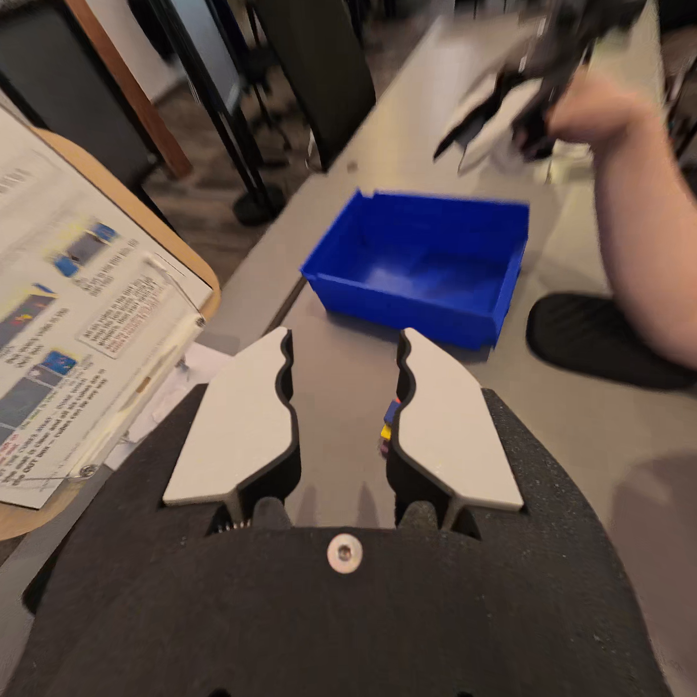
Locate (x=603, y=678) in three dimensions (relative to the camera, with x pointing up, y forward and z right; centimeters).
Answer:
(-4.3, 3.8, 3.3)

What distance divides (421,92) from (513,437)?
1.281 m

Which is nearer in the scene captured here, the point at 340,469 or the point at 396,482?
the point at 396,482

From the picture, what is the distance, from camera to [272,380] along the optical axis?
0.094 meters

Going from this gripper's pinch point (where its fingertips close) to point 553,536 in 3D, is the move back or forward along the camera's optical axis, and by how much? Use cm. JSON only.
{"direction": "back", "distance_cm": 8.8}

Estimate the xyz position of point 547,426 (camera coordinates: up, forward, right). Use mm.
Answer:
(-96, 359, 244)

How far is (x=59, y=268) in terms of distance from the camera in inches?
11.12

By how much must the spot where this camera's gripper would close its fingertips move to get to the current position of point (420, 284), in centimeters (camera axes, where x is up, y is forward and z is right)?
(10.4, 36.9, 12.7)

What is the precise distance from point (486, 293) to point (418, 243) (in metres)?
0.162

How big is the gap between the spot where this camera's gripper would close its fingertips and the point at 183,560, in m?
0.109

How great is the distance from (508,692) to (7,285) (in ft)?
1.314

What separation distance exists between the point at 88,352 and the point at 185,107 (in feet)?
15.895

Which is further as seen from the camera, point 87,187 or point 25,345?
point 87,187

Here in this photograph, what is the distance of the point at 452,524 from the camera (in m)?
0.065

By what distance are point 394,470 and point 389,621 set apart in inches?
1.34

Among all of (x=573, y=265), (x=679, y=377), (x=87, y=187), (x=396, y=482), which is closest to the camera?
(x=396, y=482)

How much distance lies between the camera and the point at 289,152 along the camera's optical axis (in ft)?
7.931

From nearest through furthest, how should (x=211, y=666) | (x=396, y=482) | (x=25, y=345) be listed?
(x=211, y=666) → (x=396, y=482) → (x=25, y=345)

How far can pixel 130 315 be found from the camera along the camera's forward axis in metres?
0.326

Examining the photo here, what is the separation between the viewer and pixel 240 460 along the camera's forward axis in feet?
0.224

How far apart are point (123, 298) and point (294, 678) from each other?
1.265 ft

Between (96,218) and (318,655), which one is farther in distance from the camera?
(96,218)

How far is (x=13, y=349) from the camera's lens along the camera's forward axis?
26.1 centimetres

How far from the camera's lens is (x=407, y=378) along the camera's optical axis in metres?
0.098

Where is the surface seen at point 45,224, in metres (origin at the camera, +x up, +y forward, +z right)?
(0.117, 0.275, -0.284)

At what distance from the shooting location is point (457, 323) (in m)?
0.386

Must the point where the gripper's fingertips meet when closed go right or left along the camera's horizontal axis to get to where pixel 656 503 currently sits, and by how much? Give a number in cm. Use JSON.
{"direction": "right", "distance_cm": 31.8}
